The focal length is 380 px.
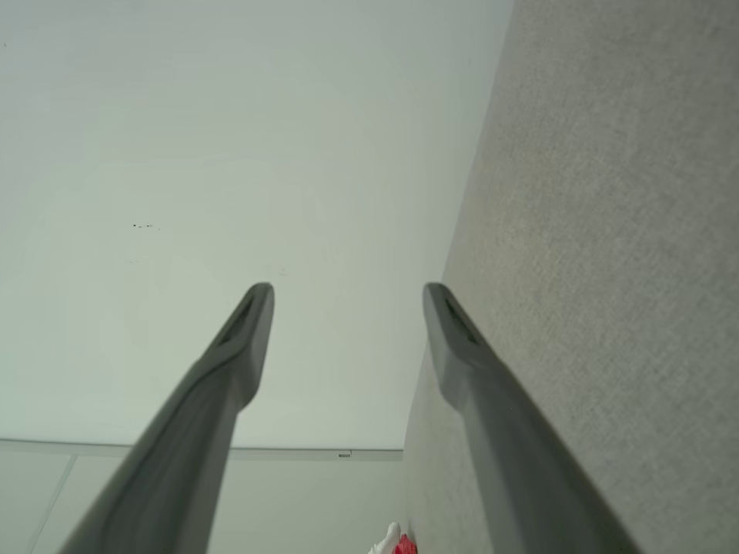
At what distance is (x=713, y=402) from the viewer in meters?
0.138

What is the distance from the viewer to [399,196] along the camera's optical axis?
0.641 m

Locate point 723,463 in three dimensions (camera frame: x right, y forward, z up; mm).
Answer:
(126, 134, -66)

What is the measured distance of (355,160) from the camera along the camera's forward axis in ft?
1.968

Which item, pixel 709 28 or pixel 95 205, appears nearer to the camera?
pixel 709 28

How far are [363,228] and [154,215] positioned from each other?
38.0 centimetres

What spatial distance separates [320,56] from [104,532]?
0.575 m

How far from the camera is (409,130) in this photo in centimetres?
57.5

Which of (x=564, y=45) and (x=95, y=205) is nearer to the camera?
(x=564, y=45)

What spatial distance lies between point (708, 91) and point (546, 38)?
0.472ft

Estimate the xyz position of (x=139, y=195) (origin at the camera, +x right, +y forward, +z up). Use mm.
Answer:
(-403, 626, 145)

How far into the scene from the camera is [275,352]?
87.1 centimetres

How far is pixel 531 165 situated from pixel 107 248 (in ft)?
2.466

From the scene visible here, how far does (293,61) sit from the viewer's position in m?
0.512

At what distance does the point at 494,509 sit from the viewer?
2.56 inches

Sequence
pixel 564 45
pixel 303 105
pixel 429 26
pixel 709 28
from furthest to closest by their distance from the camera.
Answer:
pixel 303 105
pixel 429 26
pixel 564 45
pixel 709 28

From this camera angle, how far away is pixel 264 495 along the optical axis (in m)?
1.017
